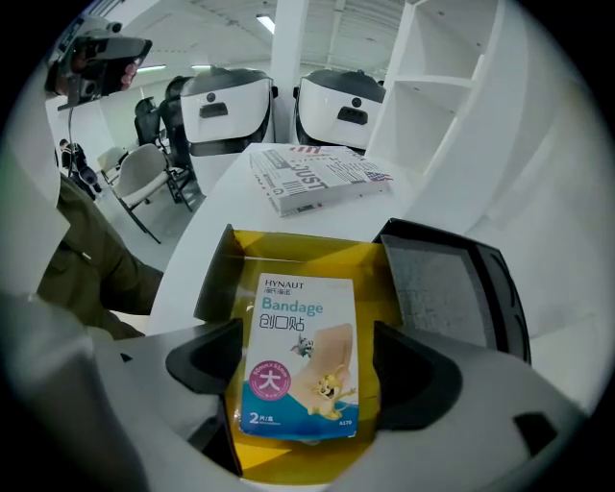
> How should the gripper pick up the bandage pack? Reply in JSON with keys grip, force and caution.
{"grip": "pinch the two side edges", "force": "light", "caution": "avoid crushing the pack or catching the walls around it"}
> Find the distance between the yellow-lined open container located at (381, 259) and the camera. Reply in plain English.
Close to 5.8 in.
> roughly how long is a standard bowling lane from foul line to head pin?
It's 60 feet, or about 18.3 m.
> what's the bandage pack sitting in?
It's in the open box with the yellow interior.
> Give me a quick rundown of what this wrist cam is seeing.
It's a fisheye view of a white table in a bright indoor space, with dark gripper jaws reaching in from the bottom. Several items are laid out on the table, and a person in dark clothing is off to the left. Chairs, white shelving and a pair of white machines with dark trim are in the background.
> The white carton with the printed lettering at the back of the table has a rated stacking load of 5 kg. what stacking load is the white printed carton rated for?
It's rated for a stacking load of 5 kg.
